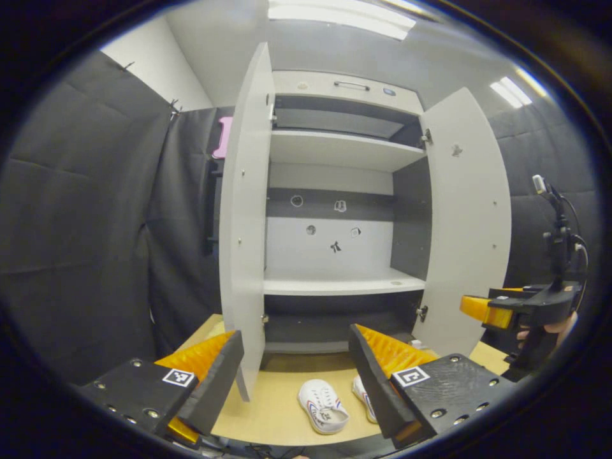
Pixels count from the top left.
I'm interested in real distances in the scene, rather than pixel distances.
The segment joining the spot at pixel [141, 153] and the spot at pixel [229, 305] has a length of 0.999 m.
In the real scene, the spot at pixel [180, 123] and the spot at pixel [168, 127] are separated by 0.069 m, point to point.
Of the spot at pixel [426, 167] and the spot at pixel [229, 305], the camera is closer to the spot at pixel [229, 305].
